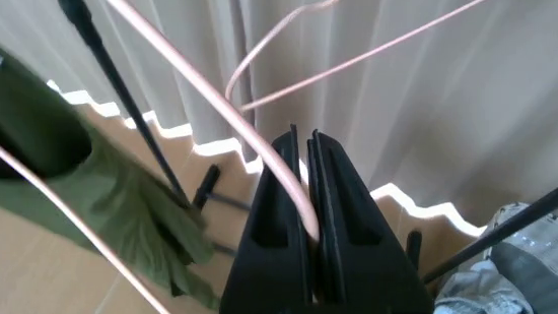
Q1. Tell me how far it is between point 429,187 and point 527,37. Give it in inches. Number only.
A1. 21.8

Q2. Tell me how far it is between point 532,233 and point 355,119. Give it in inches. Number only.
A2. 18.1

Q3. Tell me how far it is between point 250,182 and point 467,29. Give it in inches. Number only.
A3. 33.7

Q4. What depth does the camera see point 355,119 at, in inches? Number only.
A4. 32.7

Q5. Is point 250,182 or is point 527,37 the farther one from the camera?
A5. point 250,182

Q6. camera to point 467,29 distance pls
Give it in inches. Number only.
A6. 22.1

